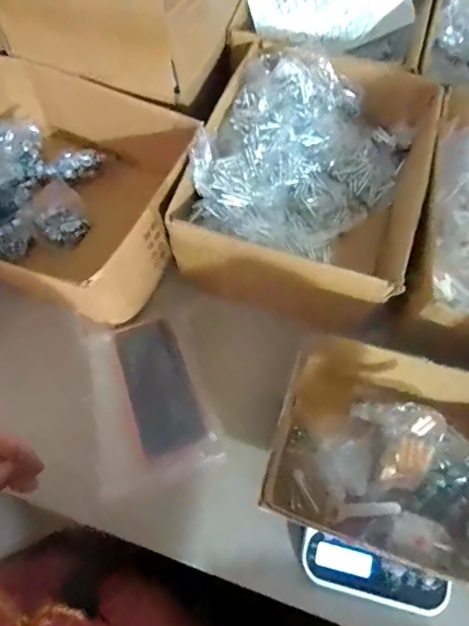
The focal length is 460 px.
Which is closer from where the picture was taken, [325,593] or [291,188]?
[325,593]

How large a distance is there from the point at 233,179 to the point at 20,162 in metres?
0.319

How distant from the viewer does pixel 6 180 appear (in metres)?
0.601

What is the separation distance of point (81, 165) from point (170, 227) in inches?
9.07

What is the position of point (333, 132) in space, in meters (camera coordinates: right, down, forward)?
(0.132, -0.241, 0.610)

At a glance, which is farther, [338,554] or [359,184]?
[359,184]

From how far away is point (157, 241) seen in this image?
1.805 ft

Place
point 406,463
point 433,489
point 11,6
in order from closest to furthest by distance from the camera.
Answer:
point 406,463 < point 433,489 < point 11,6

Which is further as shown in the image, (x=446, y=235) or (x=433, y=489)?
(x=446, y=235)

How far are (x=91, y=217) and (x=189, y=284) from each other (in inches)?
7.06

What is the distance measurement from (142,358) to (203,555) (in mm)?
230

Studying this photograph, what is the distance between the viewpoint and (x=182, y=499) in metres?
0.489

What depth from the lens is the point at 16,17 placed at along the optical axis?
0.579m

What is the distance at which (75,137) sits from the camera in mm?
688

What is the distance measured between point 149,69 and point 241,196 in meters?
0.255

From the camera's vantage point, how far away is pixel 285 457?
0.466m

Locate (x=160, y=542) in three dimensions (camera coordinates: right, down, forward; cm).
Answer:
(-7.8, 24.1, 48.0)

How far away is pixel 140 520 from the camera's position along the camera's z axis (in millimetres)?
482

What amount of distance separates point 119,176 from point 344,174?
1.048ft

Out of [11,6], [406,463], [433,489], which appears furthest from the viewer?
[11,6]

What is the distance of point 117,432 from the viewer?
526mm

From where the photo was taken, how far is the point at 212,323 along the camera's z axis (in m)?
0.586

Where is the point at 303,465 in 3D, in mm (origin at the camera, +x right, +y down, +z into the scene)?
(70, 154, 464)
